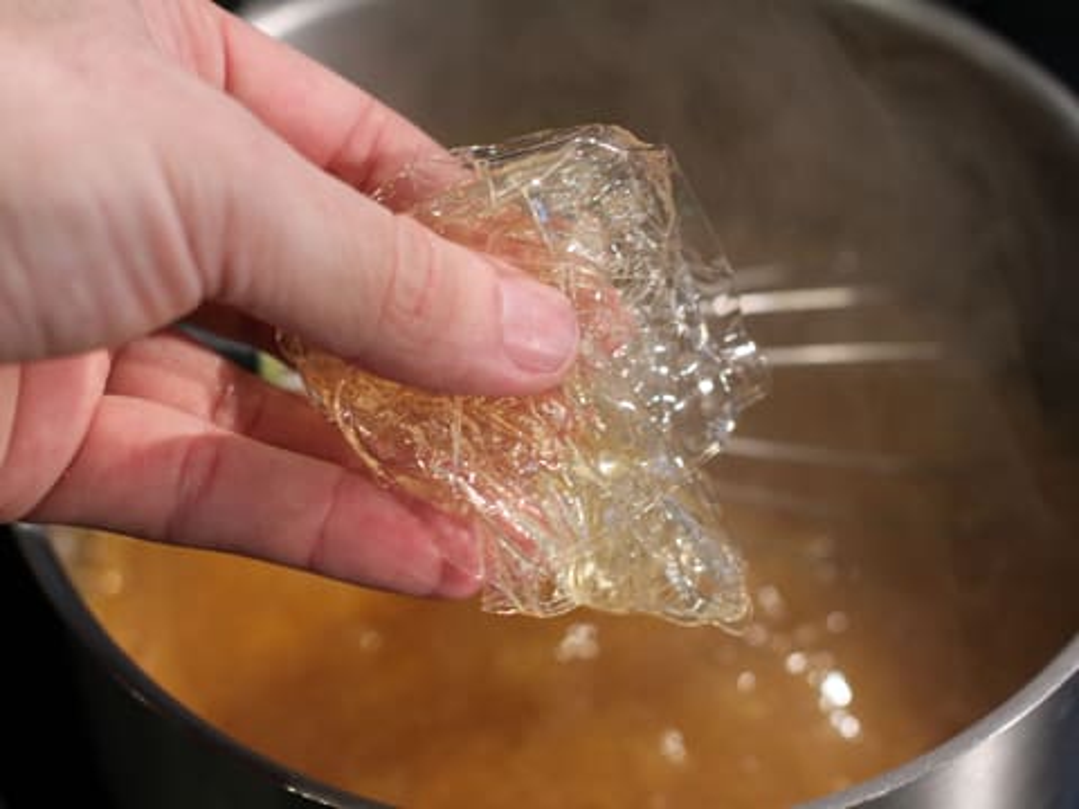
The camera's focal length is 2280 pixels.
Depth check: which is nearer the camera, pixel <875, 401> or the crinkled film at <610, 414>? The crinkled film at <610, 414> is nearer the lens.
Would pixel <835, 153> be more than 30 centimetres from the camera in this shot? yes
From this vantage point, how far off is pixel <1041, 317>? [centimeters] It's roughly 49.7 centimetres from the lens.
